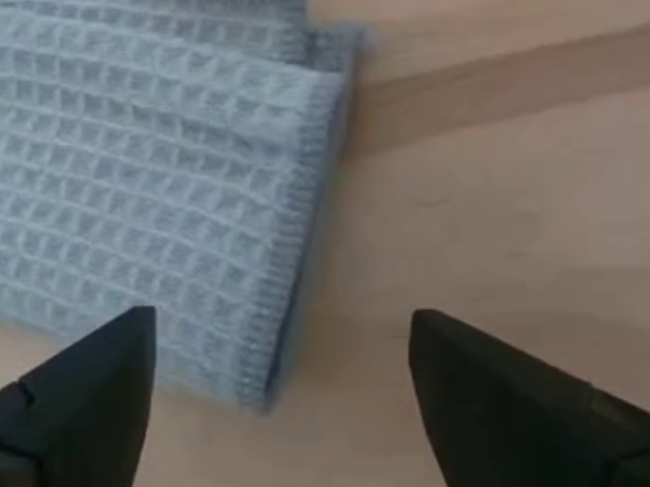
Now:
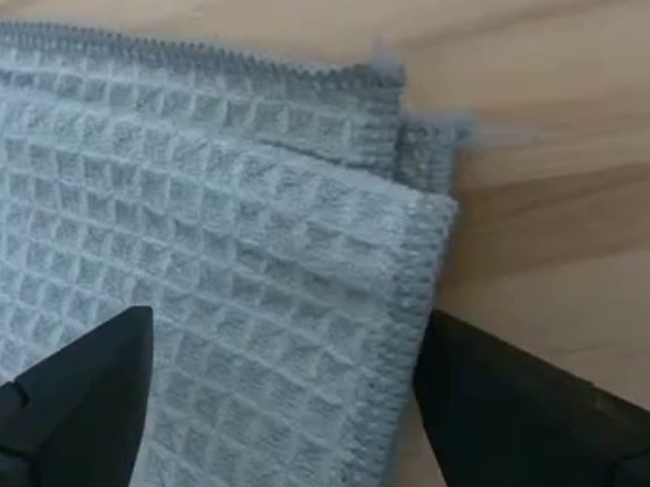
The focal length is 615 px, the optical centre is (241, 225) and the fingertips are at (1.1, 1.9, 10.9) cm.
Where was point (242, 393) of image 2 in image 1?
[183, 237]
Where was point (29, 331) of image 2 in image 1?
[6, 208]
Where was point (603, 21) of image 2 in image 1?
out of view
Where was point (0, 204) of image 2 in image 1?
out of view
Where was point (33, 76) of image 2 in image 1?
[15, 3]
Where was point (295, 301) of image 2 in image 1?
[226, 162]
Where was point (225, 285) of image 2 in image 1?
[172, 157]
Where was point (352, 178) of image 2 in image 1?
[271, 65]
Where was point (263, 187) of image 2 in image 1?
[204, 74]
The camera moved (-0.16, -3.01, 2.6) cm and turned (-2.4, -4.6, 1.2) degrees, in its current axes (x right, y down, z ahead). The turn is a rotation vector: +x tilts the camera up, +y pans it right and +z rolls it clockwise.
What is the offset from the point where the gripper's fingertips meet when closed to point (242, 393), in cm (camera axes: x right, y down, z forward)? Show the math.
In image 1: (183, 237)
Lens distortion: small
Corrected for the turn = (183, 237) rotated by (2.4, 4.6, -1.2) degrees = (233, 212)
Disparity in y = 212 - 393 = -181 px
Pixels from centre = 212 - 225 = -13 px
Depth = (focal length * move down - pixels from centre * move ahead) / disparity = (615 * (-3.01) - (-13) * 2.6) / (-181) = (-1851.15 - (-33.8)) / (-181) = -1817.35 / (-181) = 10.0 cm
Right of the camera = (x - centre x) * depth / focal length = (242 - 241) * 10.0 / 615 = 0.0 cm
Down from the camera = (y - centre y) * depth / focal length = (393 - 225) * 10.0 / 615 = 2.7 cm
From the fingertips = (right, down, depth) - fingertips = (0.0, 2.7, 10.0) - (1.1, 1.9, 10.9) = (-1.1, 0.8, -0.9) cm
Between the fingers? yes
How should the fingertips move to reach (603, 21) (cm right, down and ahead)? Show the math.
In image 1: out of view, so can't triangulate
Depth by eye ≈ 9.0 cm
Right of the camera = (x - centre x) * depth / focal length = (603 - 241) * 9.0 / 615 = 5.3 cm
Down from the camera = (y - centre y) * depth / focal length = (21 - 225) * 9.0 / 615 = -3.0 cm
From the fingertips = (right, down, depth) - fingertips = (5.3, -3.0, 9.0) - (1.1, 1.9, 10.9) = (4.2, -4.9, -1.9) cm
Between the fingers? no
